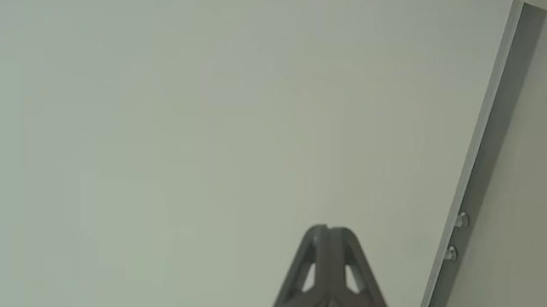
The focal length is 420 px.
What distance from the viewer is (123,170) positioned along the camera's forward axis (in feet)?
2.536

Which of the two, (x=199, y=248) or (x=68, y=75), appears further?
(x=199, y=248)

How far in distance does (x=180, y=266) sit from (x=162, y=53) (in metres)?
0.409

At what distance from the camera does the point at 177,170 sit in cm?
78.2

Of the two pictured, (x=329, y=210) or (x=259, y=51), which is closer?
(x=259, y=51)

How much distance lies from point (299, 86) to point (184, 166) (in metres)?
0.247

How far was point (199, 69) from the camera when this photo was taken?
28.51 inches

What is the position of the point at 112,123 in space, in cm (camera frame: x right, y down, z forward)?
(-26.3, -4.7, 74.1)

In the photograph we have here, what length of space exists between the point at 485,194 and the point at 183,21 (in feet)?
2.256

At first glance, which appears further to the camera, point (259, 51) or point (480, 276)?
point (480, 276)

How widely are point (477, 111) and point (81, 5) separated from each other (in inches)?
26.39

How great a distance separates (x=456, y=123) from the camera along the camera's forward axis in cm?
77.6

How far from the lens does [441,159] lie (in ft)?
2.642

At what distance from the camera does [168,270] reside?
857 millimetres

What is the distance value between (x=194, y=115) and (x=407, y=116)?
37.6cm

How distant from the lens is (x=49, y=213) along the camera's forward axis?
0.789 metres

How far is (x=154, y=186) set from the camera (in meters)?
0.789

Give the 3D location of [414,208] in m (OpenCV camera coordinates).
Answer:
(0.292, 0.109, 0.846)

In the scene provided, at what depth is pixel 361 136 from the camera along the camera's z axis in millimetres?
781

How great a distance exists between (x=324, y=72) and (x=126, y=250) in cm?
50.4

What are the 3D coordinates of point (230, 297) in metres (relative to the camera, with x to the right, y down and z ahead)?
(-0.097, 0.313, 0.897)
